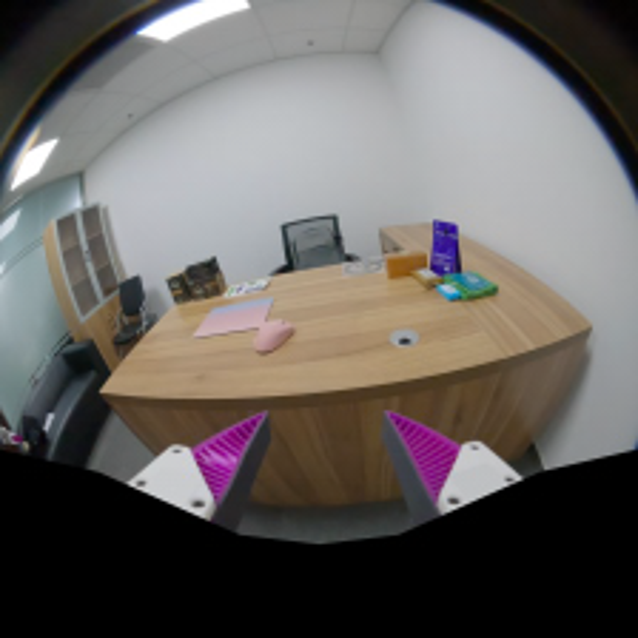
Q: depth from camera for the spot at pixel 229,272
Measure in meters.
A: 2.28 m
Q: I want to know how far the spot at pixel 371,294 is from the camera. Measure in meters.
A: 0.77 m
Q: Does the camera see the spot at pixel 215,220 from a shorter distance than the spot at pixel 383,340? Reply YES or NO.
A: NO
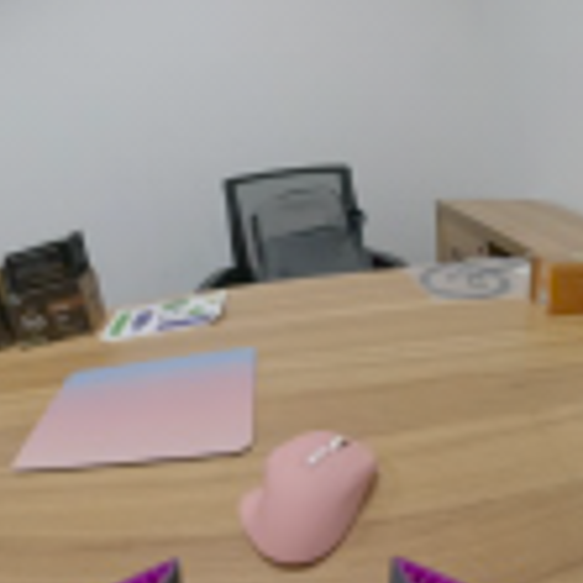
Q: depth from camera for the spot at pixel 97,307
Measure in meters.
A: 0.76 m
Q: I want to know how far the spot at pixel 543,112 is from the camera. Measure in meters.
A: 1.44 m
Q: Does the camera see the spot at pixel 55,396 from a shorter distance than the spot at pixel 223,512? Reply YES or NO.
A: NO
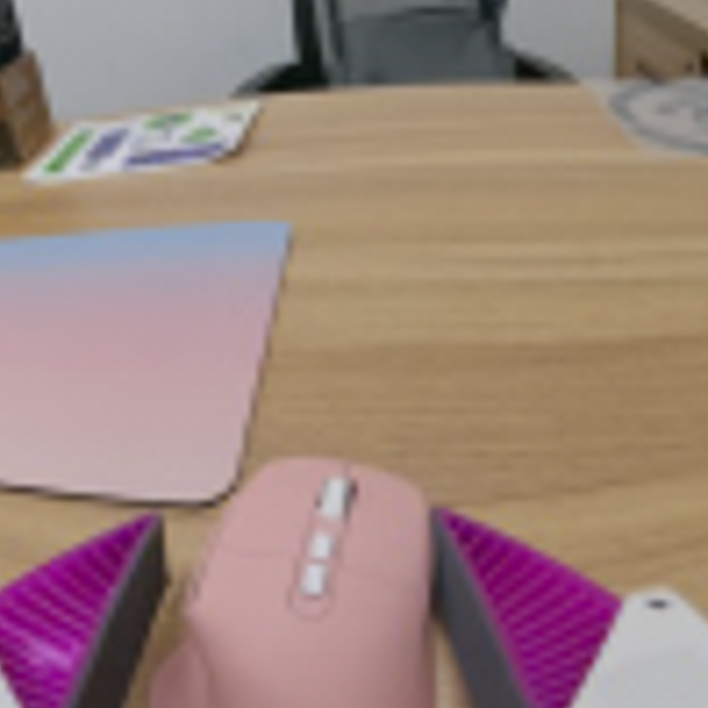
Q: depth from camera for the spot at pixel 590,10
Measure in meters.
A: 1.47 m
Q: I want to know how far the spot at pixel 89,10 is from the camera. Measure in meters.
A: 1.48 m
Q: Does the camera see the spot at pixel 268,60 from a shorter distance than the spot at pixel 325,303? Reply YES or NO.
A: NO
